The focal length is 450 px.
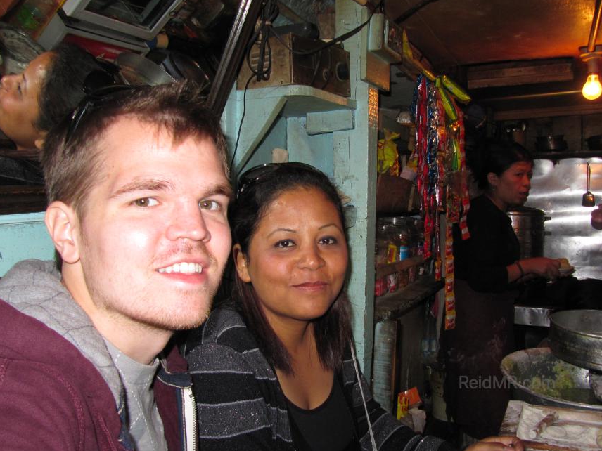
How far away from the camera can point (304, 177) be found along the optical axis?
183 cm

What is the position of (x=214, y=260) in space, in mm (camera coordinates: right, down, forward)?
(-202, 82, 1070)

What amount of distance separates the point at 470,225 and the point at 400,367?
1374mm

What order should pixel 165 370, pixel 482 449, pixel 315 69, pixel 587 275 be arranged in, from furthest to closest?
pixel 587 275
pixel 315 69
pixel 482 449
pixel 165 370

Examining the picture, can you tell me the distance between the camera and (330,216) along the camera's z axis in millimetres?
1780

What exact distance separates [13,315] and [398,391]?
3.05 meters

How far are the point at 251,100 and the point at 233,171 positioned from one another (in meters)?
0.37

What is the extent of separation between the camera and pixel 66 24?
4.53 ft

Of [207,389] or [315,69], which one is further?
[315,69]

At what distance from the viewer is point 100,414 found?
0.87 metres

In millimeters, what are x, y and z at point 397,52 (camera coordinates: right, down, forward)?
(600, -1072, 2755)

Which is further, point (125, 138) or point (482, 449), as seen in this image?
point (482, 449)

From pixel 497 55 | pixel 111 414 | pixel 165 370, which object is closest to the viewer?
pixel 111 414

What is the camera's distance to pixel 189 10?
5.91ft

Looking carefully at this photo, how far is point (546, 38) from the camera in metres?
3.74

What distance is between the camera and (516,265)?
3771 mm

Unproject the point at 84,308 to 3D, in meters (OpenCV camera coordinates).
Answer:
(-0.49, 0.19, 1.03)

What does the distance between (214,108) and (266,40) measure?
1.73ft

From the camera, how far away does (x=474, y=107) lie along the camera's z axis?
4.89 meters

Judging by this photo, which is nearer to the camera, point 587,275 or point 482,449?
point 482,449

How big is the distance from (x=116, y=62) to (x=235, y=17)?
61 centimetres

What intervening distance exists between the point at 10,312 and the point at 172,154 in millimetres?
435

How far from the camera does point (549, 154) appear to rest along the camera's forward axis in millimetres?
6677
